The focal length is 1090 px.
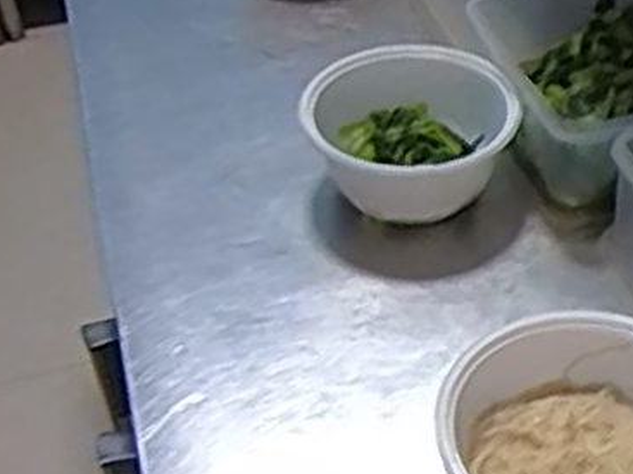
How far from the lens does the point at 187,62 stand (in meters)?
1.095

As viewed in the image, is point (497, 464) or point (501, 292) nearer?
point (497, 464)

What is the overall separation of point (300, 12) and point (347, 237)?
330 mm

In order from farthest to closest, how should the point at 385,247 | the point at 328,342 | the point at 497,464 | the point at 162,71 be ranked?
the point at 162,71 → the point at 385,247 → the point at 328,342 → the point at 497,464

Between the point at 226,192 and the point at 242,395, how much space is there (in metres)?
0.226

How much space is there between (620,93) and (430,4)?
35.1cm

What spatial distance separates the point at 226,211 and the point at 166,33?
0.894 ft

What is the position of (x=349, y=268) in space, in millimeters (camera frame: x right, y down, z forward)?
(27, 25, 896)

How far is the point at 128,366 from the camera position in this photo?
0.806 metres

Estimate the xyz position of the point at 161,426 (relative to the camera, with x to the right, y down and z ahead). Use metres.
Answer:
(-0.102, 0.128, 0.764)

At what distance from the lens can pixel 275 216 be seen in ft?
3.026

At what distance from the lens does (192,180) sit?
96.4cm

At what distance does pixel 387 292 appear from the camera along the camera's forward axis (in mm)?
854

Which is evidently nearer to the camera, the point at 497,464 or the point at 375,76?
the point at 497,464

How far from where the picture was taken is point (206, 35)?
3.680 ft

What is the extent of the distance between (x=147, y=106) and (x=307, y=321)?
323mm

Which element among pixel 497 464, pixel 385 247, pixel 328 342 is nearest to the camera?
pixel 497 464

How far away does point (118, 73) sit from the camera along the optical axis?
1.073 metres

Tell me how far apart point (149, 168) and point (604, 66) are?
401 millimetres

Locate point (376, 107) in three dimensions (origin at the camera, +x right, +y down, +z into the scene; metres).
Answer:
(0.052, -0.112, 0.943)

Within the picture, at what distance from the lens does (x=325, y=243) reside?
904 millimetres

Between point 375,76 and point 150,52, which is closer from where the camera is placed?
point 375,76

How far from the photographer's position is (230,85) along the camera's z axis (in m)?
1.080
